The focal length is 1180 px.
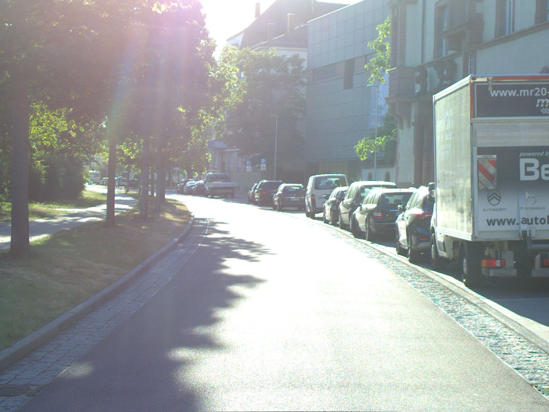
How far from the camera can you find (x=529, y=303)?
611 inches

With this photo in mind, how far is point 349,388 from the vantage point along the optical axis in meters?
9.01

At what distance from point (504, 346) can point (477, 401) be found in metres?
3.07

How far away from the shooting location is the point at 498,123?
16.3 meters

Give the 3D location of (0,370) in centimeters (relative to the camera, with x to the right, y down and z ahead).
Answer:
(-223, 133, 961)

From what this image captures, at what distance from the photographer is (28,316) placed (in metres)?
12.7

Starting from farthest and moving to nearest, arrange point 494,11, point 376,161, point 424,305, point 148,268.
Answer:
point 376,161 > point 494,11 > point 148,268 > point 424,305

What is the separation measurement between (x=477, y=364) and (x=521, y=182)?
642 centimetres

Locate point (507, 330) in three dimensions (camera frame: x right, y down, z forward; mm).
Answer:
(2582, 1368, 13008)

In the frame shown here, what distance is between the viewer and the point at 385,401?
27.9 ft

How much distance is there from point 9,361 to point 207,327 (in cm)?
301

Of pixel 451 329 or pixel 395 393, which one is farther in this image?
pixel 451 329

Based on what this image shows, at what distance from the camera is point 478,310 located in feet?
49.4

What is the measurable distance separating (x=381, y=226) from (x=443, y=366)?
22125 millimetres

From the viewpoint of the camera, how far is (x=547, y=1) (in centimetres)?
3911

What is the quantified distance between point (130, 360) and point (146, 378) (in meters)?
1.00

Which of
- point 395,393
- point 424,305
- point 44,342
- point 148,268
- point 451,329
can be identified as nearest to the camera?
point 395,393

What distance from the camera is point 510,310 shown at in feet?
48.6

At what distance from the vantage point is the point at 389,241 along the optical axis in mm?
31547

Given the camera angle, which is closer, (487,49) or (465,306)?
(465,306)

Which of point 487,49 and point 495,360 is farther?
point 487,49

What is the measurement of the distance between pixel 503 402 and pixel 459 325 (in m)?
4.60

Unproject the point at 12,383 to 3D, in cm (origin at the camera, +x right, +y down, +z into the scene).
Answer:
(-210, 142, 949)
